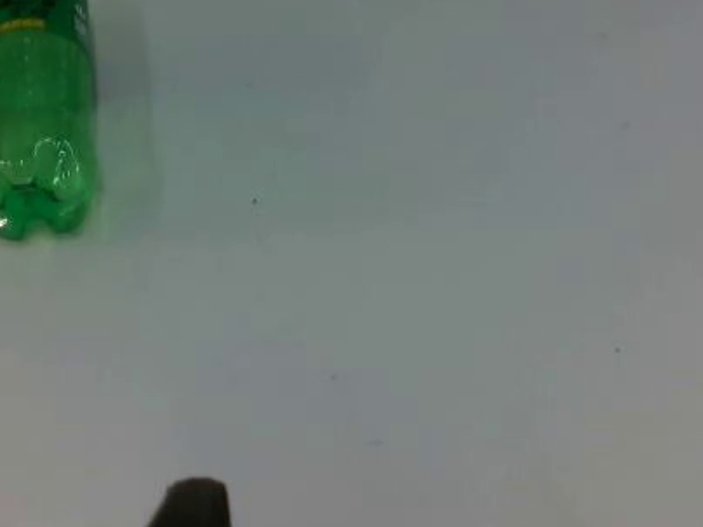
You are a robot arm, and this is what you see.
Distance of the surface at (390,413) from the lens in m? 0.448
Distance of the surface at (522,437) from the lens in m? 0.442
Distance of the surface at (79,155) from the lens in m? 0.492
